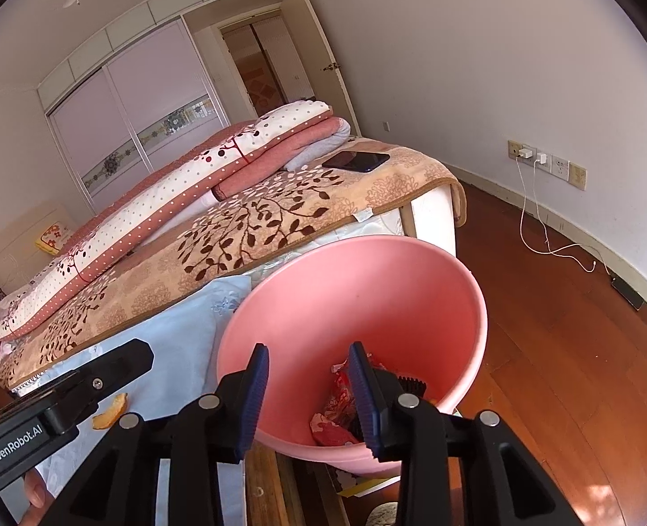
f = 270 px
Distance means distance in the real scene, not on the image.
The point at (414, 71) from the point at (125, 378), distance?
They're about 184.2 centimeters apart.
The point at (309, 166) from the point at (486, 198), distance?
They're about 105.3 centimeters apart.
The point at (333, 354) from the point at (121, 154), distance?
They're about 289.2 centimeters apart.
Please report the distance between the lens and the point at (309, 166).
Approximately 64.6 centimeters.
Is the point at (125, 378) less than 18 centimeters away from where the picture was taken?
Yes
